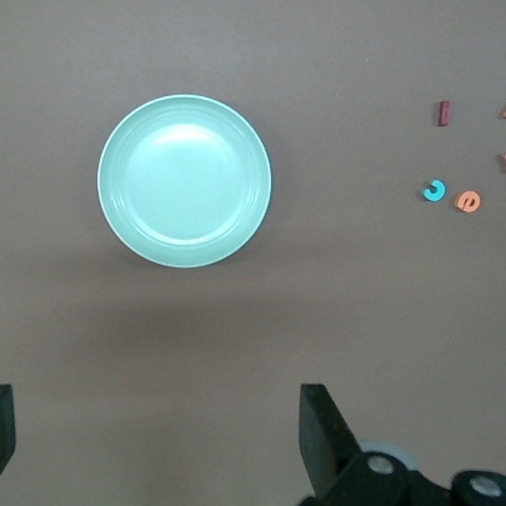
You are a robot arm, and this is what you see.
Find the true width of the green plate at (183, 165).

roughly 19.6 centimeters

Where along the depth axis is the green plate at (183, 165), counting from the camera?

roughly 56.8 centimeters

